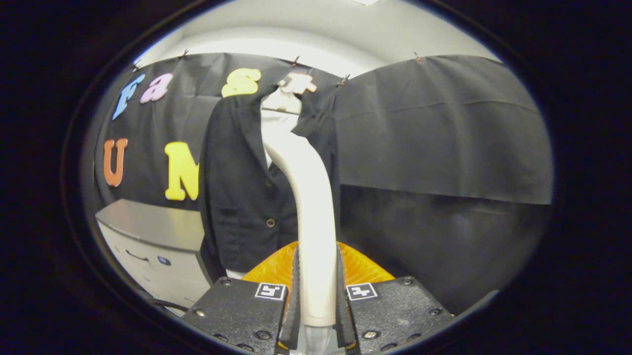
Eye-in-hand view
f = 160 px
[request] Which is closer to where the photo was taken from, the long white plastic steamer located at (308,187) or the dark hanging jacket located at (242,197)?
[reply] long white plastic steamer
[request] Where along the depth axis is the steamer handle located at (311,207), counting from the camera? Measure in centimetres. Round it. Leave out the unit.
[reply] 12
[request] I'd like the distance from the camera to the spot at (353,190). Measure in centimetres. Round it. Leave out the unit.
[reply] 73
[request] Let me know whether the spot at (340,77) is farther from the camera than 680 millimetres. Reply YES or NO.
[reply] YES
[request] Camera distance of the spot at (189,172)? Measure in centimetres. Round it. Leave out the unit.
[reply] 53
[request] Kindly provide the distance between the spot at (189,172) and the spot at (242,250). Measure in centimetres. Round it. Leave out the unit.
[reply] 49
